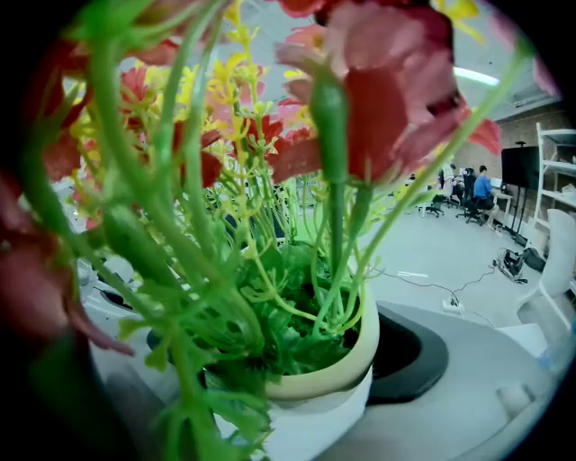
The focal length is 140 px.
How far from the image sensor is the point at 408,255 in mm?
1231

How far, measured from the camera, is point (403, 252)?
4.212 feet

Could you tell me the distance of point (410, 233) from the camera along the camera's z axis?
1622 mm

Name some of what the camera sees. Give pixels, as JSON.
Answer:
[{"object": "green stems", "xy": [337, 236]}]

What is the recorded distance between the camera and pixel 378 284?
3.293 feet

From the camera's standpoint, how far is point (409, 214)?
230.5 cm

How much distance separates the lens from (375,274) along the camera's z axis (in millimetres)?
1110

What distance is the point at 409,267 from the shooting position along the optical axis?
1.058 meters
